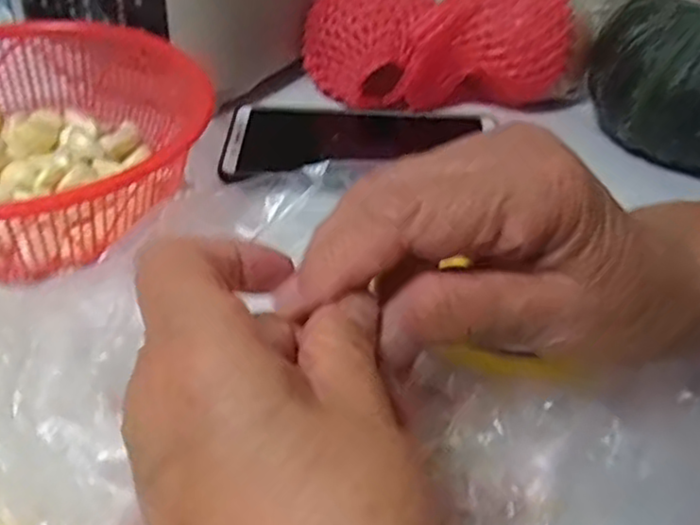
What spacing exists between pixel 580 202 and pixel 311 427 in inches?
3.75

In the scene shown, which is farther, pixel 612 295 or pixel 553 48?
pixel 553 48

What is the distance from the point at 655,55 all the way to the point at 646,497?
227 mm

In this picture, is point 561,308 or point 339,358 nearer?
point 339,358

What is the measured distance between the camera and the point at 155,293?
0.176 meters

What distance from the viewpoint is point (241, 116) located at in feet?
1.354

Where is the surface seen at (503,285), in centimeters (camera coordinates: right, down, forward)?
(4.2, 0.6, 20.1)

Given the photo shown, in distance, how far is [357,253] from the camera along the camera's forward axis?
0.628 feet

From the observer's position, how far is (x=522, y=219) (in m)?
0.187

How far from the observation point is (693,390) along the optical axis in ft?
0.880

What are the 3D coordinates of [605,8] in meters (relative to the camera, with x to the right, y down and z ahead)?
(0.168, -0.167, 0.466)

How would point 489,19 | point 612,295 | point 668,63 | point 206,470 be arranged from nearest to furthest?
point 206,470, point 612,295, point 668,63, point 489,19

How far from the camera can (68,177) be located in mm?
353

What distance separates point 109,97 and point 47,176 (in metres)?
0.075

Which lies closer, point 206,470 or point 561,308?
point 206,470

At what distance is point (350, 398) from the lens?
0.164 meters

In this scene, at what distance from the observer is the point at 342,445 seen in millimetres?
143

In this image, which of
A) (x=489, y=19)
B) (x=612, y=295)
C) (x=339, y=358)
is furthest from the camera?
(x=489, y=19)

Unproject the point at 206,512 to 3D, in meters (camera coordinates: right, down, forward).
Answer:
(-0.027, 0.046, 0.138)

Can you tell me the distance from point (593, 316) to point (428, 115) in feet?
0.814

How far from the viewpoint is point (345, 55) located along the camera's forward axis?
411 millimetres

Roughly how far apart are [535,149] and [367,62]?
0.236 m
